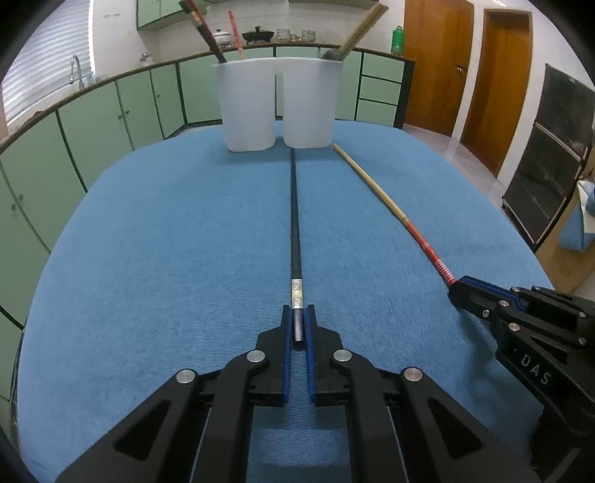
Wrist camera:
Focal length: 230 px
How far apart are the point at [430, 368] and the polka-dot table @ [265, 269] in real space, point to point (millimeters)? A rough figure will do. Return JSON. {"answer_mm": null}
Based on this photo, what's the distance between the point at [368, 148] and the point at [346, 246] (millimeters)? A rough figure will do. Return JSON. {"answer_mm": 199}
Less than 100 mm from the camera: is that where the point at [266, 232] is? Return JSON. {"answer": false}
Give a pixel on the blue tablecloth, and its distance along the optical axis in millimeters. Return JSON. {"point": [167, 260], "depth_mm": 150}
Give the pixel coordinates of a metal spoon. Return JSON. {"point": null}
